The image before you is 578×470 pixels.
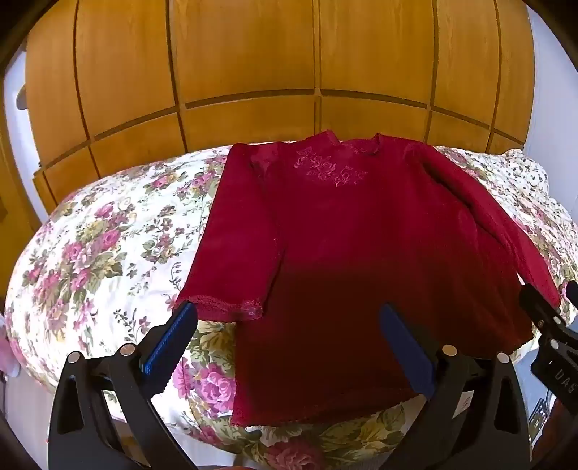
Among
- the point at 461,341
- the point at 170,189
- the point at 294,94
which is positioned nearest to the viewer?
the point at 461,341

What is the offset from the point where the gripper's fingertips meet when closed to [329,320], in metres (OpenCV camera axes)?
(0.034, 0.032, 0.047)

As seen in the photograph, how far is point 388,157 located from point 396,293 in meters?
0.343

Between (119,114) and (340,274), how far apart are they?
0.776 m

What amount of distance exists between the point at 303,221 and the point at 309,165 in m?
0.164

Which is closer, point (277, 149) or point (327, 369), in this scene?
point (327, 369)

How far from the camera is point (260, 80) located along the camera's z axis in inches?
19.13

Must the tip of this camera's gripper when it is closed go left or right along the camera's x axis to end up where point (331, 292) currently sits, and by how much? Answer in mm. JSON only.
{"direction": "right", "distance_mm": 39}

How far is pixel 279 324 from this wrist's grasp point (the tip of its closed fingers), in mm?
58

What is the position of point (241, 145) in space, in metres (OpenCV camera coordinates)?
(-0.091, -0.180, 0.386)

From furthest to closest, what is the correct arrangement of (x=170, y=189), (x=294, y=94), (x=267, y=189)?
(x=294, y=94) → (x=170, y=189) → (x=267, y=189)

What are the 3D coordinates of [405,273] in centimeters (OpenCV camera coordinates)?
(11.5, 3.2, 20.0)

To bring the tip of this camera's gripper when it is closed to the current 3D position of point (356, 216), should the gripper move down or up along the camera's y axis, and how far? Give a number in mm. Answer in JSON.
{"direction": "up", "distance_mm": 68}

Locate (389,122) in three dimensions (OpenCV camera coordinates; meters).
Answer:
(0.318, -0.378, 0.584)

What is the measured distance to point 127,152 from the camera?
21.96 inches

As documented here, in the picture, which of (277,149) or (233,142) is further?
(233,142)

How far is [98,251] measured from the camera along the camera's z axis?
267 millimetres

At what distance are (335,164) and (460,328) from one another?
346 mm

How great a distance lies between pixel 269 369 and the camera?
0.150 m

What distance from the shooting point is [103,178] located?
1.621 feet

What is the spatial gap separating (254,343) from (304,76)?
626 millimetres

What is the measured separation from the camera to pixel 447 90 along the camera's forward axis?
48.1 cm

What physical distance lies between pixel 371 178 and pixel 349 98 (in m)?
0.349

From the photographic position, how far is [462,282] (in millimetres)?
178

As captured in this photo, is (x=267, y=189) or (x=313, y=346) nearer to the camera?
(x=313, y=346)

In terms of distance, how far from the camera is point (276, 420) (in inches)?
4.60

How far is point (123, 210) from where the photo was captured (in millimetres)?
351
